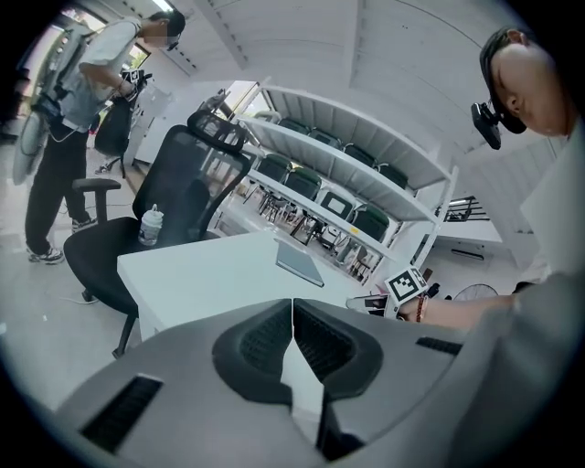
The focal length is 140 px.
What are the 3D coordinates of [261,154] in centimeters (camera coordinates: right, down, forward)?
(-32.0, -74.6, 122.1)

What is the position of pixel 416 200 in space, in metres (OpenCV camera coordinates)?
(0.934, -0.240, 0.848)

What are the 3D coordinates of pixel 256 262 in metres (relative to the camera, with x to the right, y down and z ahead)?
(-0.097, 0.078, 0.335)

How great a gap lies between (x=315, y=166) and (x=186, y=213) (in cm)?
133.6

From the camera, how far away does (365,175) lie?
3.302ft

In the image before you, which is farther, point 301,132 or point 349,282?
point 301,132

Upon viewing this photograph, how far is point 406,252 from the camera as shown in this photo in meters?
1.328

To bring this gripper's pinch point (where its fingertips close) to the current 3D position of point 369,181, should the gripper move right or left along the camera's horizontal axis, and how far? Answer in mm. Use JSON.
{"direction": "right", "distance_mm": 622}

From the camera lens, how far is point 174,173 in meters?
0.539

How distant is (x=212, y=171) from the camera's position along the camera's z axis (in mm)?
626

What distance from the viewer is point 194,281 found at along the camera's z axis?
174mm

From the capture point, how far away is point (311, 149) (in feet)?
3.682

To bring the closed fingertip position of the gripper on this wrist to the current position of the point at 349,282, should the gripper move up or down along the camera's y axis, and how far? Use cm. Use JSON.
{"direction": "down", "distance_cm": 19.6}

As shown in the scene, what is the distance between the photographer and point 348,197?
1085mm

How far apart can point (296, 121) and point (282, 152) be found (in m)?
0.479

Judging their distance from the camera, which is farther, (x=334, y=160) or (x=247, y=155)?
(x=247, y=155)

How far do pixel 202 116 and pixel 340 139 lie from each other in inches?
41.56

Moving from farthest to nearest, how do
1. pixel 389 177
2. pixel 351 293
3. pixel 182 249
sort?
pixel 389 177
pixel 351 293
pixel 182 249

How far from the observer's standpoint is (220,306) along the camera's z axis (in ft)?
0.541

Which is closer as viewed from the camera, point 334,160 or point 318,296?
point 318,296

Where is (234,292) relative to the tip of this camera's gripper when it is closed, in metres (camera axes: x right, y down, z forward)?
(-0.107, 0.046, 0.095)

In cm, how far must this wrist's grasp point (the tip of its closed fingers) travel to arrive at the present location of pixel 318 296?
26.3

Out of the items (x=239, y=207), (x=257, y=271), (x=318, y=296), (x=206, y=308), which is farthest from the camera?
(x=239, y=207)

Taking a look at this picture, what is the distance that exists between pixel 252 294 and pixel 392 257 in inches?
41.37

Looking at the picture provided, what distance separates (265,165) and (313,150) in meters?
0.456

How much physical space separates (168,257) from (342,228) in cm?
95.2

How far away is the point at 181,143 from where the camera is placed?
1.742 ft
